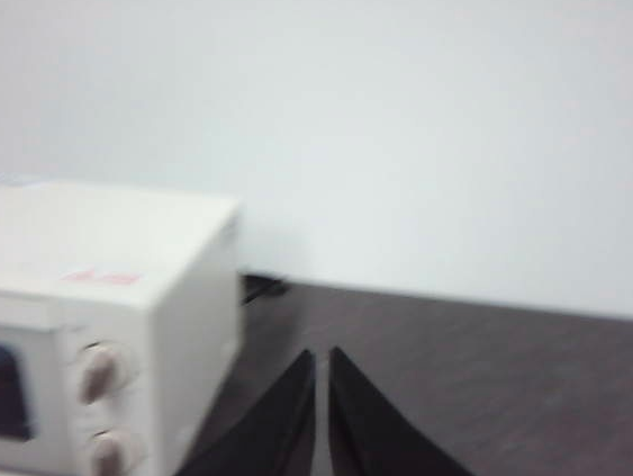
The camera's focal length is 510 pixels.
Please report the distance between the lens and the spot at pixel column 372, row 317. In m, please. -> Approximately 0.699 m.
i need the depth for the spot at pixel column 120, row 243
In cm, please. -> 39.0 cm.
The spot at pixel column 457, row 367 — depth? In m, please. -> Estimated at 0.606 m.
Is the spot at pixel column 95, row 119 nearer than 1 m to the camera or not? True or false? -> true
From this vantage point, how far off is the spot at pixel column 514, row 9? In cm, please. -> It's about 60.5 cm away.
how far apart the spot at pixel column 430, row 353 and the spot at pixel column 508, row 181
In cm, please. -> I get 25.5 cm.
